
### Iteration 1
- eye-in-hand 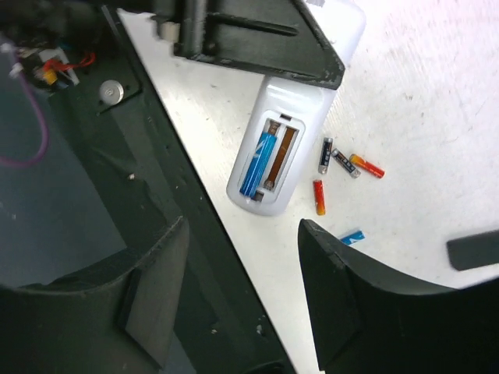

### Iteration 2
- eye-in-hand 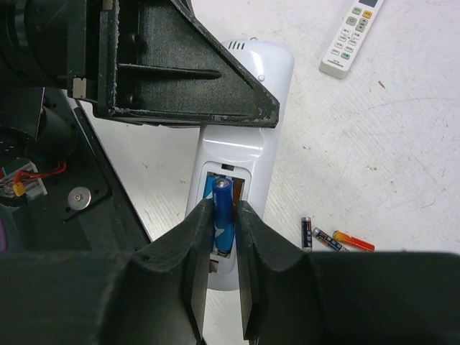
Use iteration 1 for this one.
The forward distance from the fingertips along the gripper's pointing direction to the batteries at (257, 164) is 5.8 cm.
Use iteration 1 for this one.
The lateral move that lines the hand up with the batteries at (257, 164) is 0.9 cm to the right.
